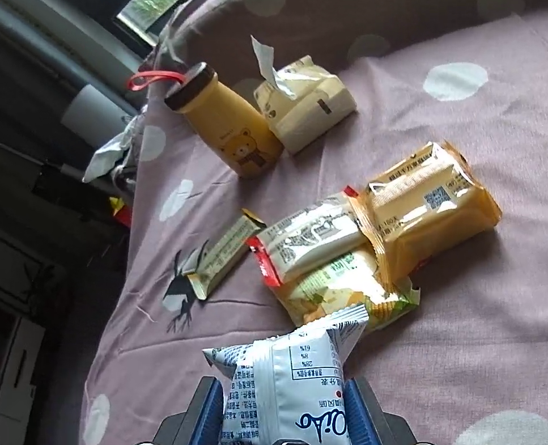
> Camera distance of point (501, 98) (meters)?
Close to 0.235 m.
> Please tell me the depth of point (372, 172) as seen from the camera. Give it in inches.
The depth is 11.0 in.
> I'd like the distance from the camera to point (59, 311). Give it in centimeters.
Close to 186.1 cm.
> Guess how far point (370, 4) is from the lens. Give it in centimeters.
That's 40.4 cm.
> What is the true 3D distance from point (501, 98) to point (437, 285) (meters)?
About 0.178 m apart.
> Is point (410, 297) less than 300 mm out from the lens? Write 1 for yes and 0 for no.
1
